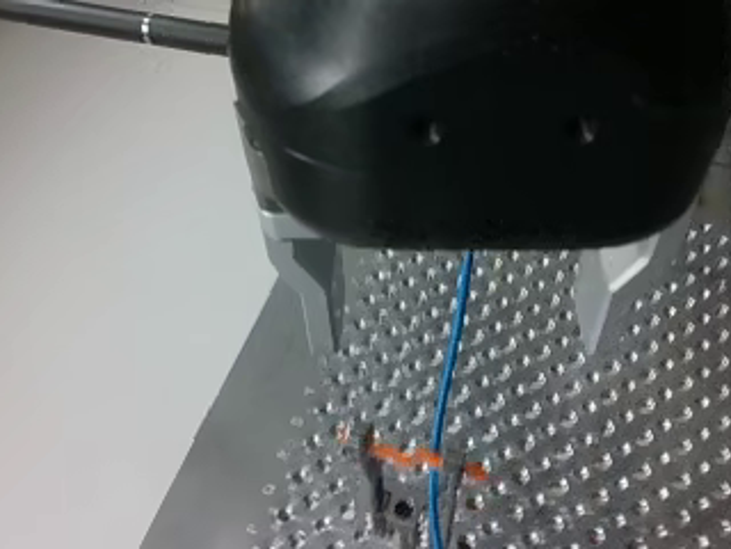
Work out which of the spot at x=133, y=486 and the spot at x=83, y=261 is closer to the camera.
=> the spot at x=133, y=486
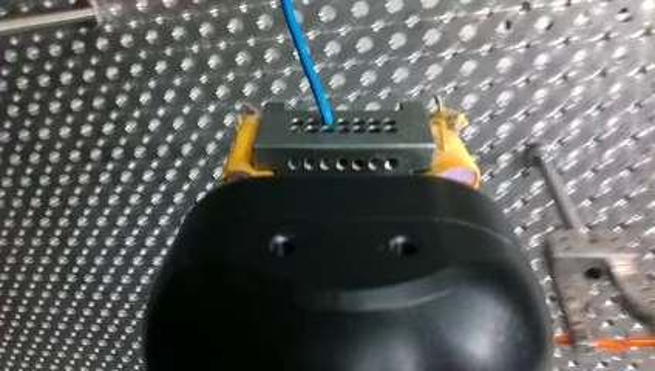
Work out which of the perforated table at x=93, y=116 and the connector at x=345, y=142 is closer to the camera.
=> the connector
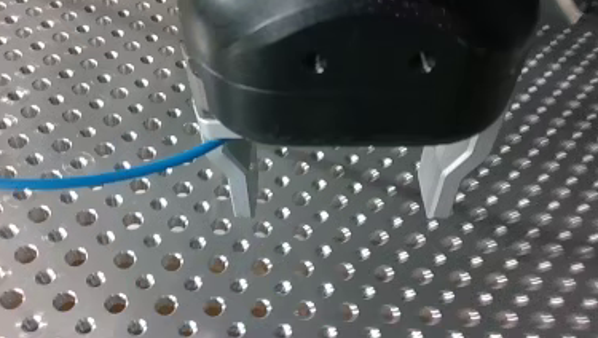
Work out which of the table at x=201, y=290 and the spot at x=539, y=56 is closer to the camera.
=> the table at x=201, y=290
